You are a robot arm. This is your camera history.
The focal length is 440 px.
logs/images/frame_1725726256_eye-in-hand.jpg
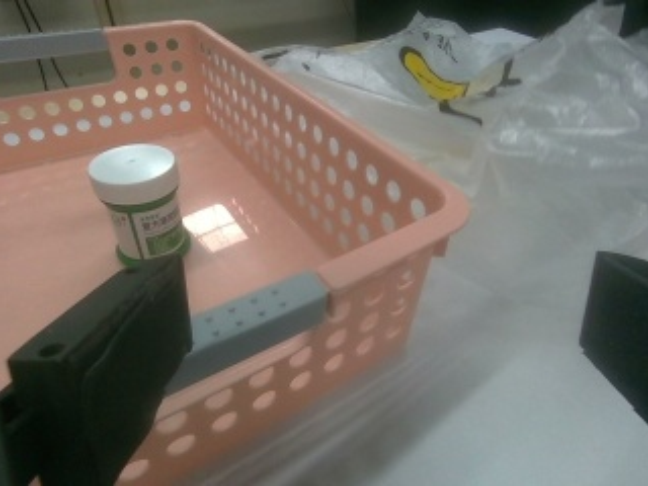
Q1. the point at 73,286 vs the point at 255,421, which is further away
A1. The point at 73,286.

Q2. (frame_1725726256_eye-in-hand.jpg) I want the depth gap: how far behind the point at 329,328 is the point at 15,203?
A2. About 0.134 m.

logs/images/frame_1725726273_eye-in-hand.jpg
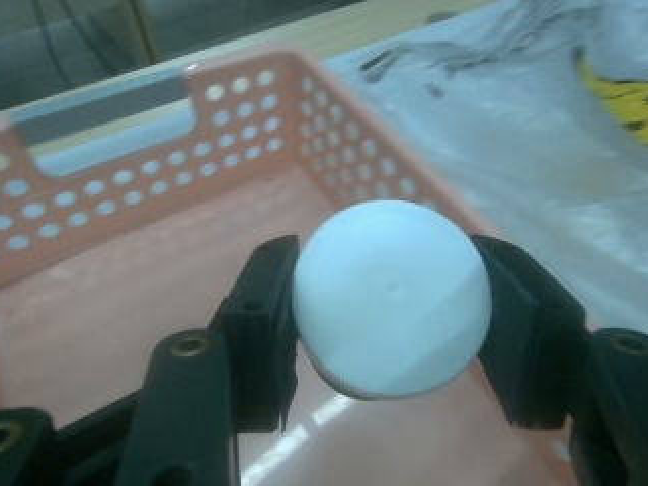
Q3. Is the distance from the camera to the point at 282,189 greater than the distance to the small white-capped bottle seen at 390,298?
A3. Yes.

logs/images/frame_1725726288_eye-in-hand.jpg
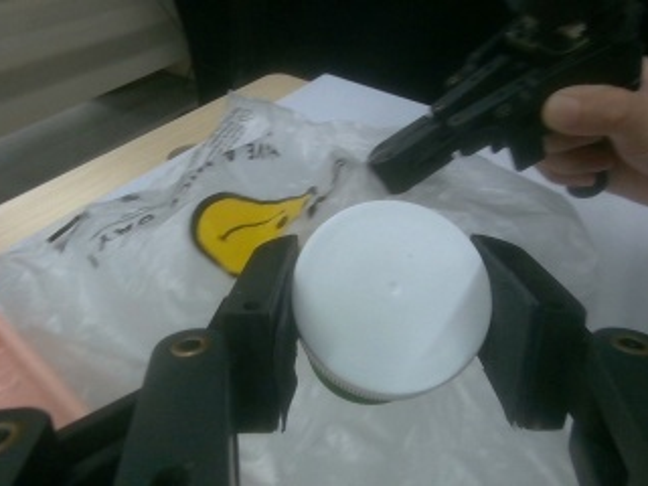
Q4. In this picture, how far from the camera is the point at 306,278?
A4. About 0.079 m.

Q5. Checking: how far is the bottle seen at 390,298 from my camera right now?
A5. About 0.077 m.

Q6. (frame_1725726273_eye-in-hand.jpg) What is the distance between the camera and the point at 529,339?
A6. About 0.066 m.

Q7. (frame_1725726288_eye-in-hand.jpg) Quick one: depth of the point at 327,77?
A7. About 0.635 m.

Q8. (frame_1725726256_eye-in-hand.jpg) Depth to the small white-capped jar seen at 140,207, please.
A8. About 0.219 m.

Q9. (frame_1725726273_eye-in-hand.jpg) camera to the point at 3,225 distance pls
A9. About 0.227 m.

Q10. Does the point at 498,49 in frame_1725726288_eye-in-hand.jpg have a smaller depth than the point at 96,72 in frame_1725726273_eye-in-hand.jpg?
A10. Yes.

